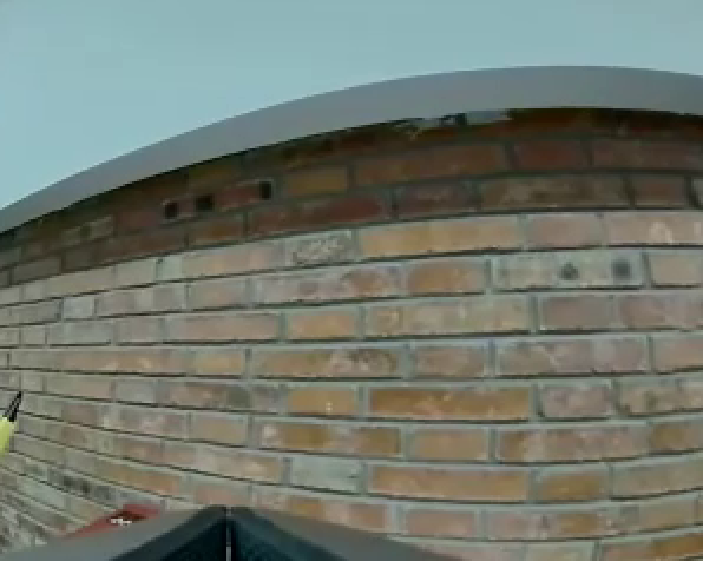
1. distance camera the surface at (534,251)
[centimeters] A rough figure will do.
around 51 cm
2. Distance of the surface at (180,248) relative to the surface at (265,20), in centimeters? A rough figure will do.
around 40 cm
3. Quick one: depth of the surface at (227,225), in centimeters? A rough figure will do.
around 58 cm
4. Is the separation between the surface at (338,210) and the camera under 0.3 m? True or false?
false
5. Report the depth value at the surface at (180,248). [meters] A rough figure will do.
around 0.59 m
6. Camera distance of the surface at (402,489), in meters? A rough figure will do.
around 0.48 m
